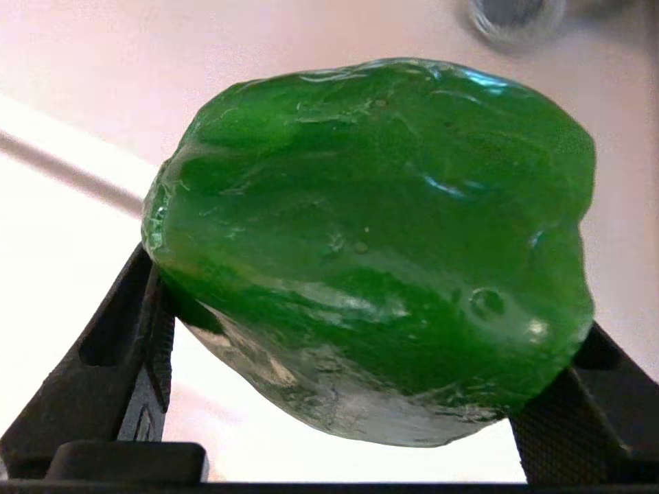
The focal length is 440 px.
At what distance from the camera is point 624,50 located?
274 millimetres

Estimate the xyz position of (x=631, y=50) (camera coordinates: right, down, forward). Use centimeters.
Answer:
(17.9, -11.7, 27.6)

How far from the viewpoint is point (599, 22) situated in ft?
0.912

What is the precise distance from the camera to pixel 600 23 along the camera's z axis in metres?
0.278

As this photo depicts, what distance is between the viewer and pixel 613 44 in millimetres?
273

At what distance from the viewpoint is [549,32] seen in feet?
0.892

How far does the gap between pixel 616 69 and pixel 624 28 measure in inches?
1.11

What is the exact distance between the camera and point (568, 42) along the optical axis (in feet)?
0.884

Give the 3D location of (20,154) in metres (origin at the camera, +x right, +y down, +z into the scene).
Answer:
(-0.156, -0.047, 0.210)

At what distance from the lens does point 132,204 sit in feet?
0.697

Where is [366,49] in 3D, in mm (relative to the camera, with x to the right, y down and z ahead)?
(19, -106, 239)

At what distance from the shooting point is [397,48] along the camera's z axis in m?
0.246

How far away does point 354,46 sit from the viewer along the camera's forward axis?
23.7cm
